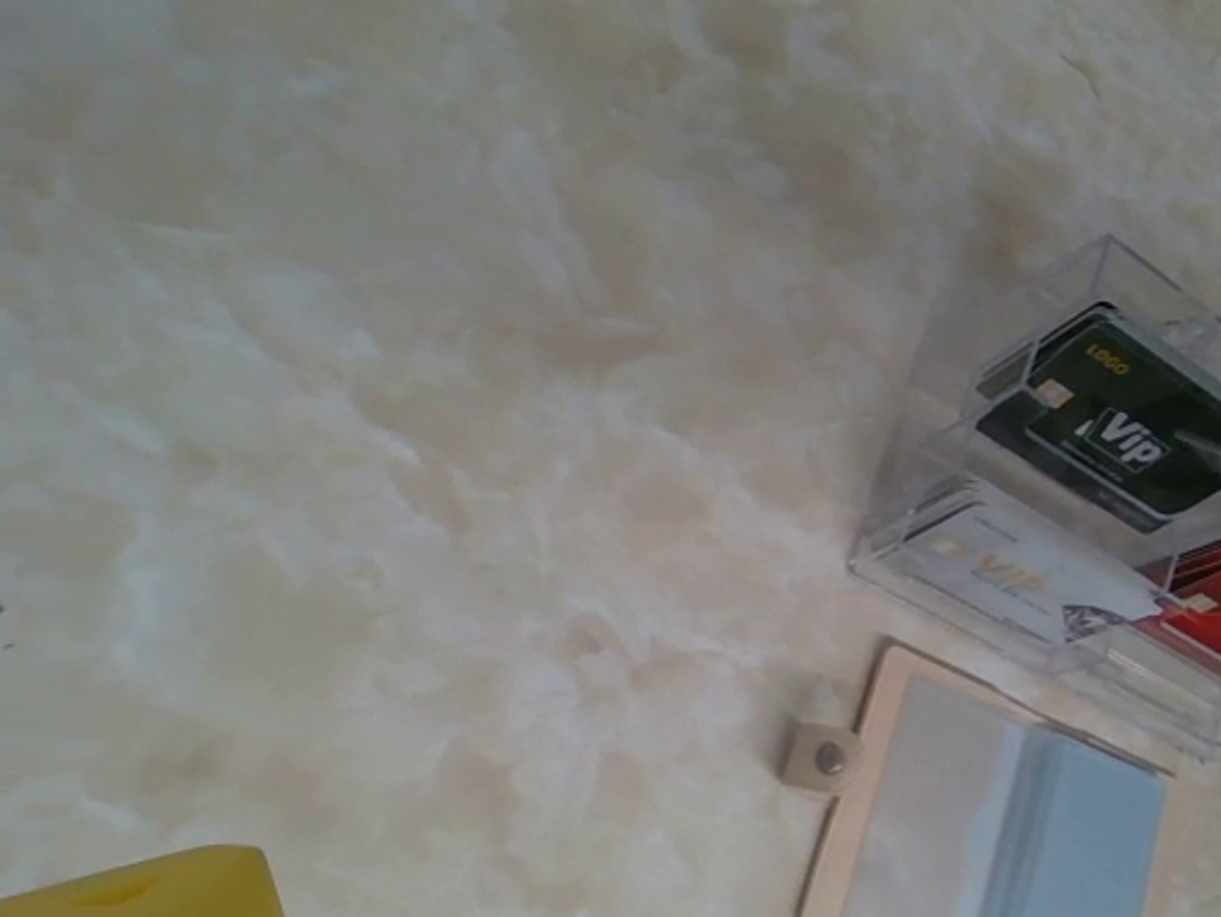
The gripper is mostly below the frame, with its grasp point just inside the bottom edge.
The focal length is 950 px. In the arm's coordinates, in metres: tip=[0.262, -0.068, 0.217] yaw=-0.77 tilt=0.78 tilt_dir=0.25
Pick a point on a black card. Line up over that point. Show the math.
Black card: pixel (1123, 428)
Spot straight below the gripper: (425, 788)
Gap right in the image ~ 0.199 m
Gap up in the image ~ 0.116 m
Image right, in the arm's axes = (cos(yaw), sin(yaw)) = (cos(-0.77), sin(-0.77)) = (0.718, -0.696)
Image up, in the arm's axes = (-sin(yaw), cos(yaw)) = (0.696, 0.718)
Move = gap right * image right + gap up * image up = 0.199 * (0.718, -0.696) + 0.116 * (0.696, 0.718) = (0.224, -0.055) m
New position = tip + move = (0.262, -0.068) + (0.224, -0.055) = (0.486, -0.123) m
Distance to move = sqrt(0.224**2 + (-0.055)**2) = 0.231 m
Lined up to begin with (within 0.02 m)? 0.231 >= 0.02, so no
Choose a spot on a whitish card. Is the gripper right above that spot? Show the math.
Whitish card: pixel (1002, 573)
Spot straight below the gripper: (425, 788)
Gap right in the image ~ 0.185 m
Gap up in the image ~ 0.074 m
Image right, in the arm's axes = (cos(yaw), sin(yaw)) = (cos(-0.77), sin(-0.77)) = (0.718, -0.696)
Image up, in the arm's axes = (-sin(yaw), cos(yaw)) = (0.696, 0.718)
Move = gap right * image right + gap up * image up = 0.185 * (0.718, -0.696) + 0.074 * (0.696, 0.718) = (0.184, -0.076) m
New position = tip + move = (0.262, -0.068) + (0.184, -0.076) = (0.446, -0.144) m
Distance to move = sqrt(0.184**2 + (-0.076)**2) = 0.199 m
Lined up (within 0.02 m)? 0.199 >= 0.02, so no
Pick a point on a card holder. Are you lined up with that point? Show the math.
Card holder: pixel (954, 428)
Spot straight below the gripper: (425, 788)
Gap right in the image ~ 0.157 m
Gap up in the image ~ 0.119 m
Image right, in the arm's axes = (cos(yaw), sin(yaw)) = (cos(-0.77), sin(-0.77)) = (0.718, -0.696)
Image up, in the arm's axes = (-sin(yaw), cos(yaw)) = (0.696, 0.718)
Move = gap right * image right + gap up * image up = 0.157 * (0.718, -0.696) + 0.119 * (0.696, 0.718) = (0.196, -0.024) m
New position = tip + move = (0.262, -0.068) + (0.196, -0.024) = (0.458, -0.092) m
Distance to move = sqrt(0.196**2 + (-0.024)**2) = 0.197 m
Lined up (within 0.02 m)? 0.197 >= 0.02, so no
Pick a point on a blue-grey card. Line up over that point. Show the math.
Blue-grey card: pixel (1079, 867)
Spot straight below the gripper: (425, 788)
Gap right in the image ~ 0.240 m
Gap up in the image ~ -0.032 m
Image right, in the arm's axes = (cos(yaw), sin(yaw)) = (cos(-0.77), sin(-0.77)) = (0.718, -0.696)
Image up, in the arm's axes = (-sin(yaw), cos(yaw)) = (0.696, 0.718)
Move = gap right * image right + gap up * image up = 0.240 * (0.718, -0.696) + (-0.032) * (0.696, 0.718) = (0.150, -0.190) m
New position = tip + move = (0.262, -0.068) + (0.150, -0.190) = (0.412, -0.258) m
Distance to move = sqrt(0.150**2 + (-0.190)**2) = 0.242 m
Lined up to begin with (within 0.02 m)? 0.242 >= 0.02, so no
